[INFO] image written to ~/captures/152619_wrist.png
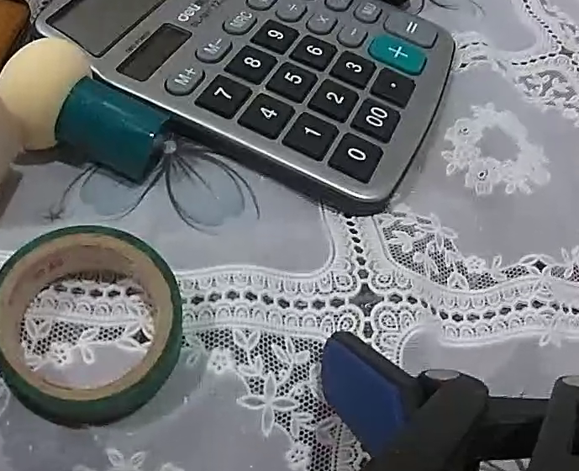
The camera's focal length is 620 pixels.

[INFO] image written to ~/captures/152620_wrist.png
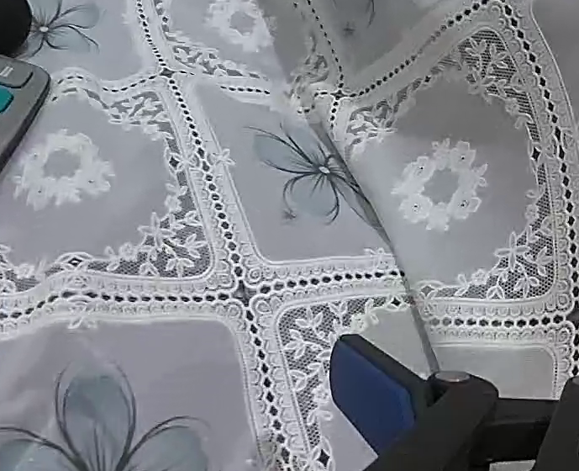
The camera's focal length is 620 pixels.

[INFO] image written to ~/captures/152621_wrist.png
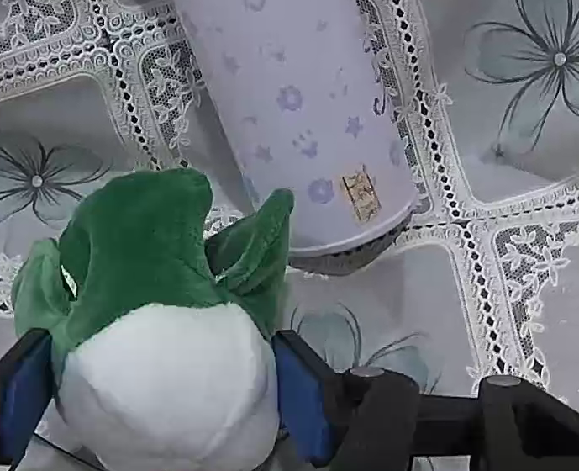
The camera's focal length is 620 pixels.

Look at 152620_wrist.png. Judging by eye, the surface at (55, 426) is 18 centimetres from the camera.
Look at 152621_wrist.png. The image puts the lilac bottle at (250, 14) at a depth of 19 centimetres.
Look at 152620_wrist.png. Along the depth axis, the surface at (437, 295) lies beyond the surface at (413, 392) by 14 centimetres.
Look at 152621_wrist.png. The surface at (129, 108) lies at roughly 25 centimetres from the camera.
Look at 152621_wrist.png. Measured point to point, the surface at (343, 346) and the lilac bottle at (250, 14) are 11 centimetres apart.
